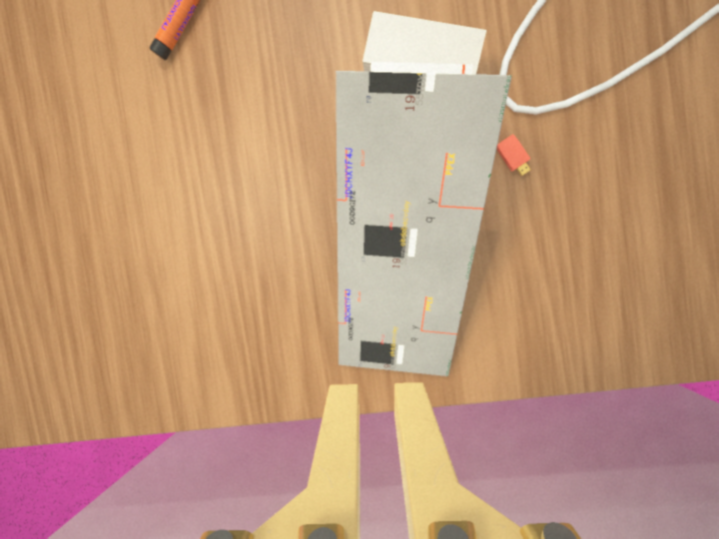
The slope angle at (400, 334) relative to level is 27 degrees.
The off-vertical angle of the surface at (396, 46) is 90 degrees.
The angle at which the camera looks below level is 84 degrees.
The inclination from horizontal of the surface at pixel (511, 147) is 0 degrees.
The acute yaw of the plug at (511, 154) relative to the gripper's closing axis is 58 degrees.
